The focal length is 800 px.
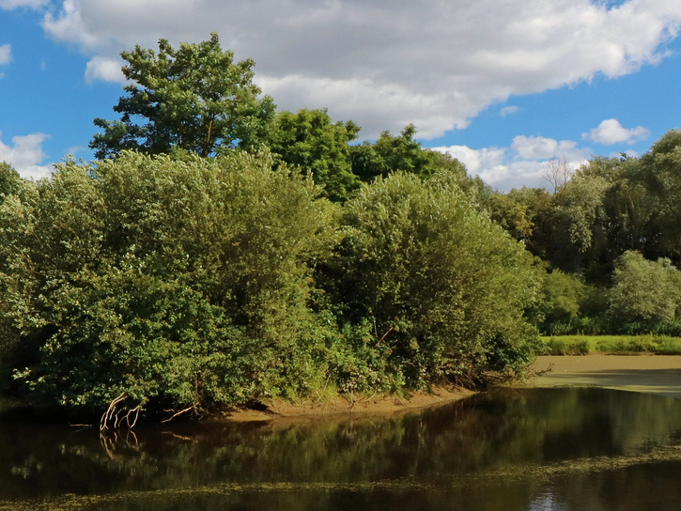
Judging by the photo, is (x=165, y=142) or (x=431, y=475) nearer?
(x=431, y=475)

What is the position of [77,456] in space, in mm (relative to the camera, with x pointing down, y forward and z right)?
(4273, 16107, -5590)

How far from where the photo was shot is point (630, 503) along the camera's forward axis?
12954 mm

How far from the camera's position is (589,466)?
15871 millimetres

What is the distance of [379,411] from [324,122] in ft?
75.2

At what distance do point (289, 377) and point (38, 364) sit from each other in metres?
6.79

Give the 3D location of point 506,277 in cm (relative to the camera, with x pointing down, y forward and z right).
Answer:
(80, 2687, 529)

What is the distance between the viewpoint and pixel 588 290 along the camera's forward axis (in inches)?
2041

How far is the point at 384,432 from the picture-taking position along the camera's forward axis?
2032 centimetres

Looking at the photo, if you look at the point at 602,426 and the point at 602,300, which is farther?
the point at 602,300

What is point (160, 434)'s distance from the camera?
1934 cm

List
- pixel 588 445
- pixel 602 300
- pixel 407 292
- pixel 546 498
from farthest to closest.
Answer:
pixel 602 300
pixel 407 292
pixel 588 445
pixel 546 498

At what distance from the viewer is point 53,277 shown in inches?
763

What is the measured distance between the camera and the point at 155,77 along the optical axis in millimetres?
36795

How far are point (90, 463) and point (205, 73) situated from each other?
25.5 meters

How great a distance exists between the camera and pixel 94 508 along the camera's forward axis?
11.7 meters

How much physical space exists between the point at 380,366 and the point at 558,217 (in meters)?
39.9

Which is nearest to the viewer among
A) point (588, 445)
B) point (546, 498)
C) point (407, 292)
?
point (546, 498)

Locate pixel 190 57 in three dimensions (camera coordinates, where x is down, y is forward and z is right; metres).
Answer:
(-9.05, 37.34, -7.04)

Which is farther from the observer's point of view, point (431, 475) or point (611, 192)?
point (611, 192)

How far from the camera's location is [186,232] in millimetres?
19829

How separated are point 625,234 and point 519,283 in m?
33.6

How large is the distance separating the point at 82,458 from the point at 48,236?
6928mm
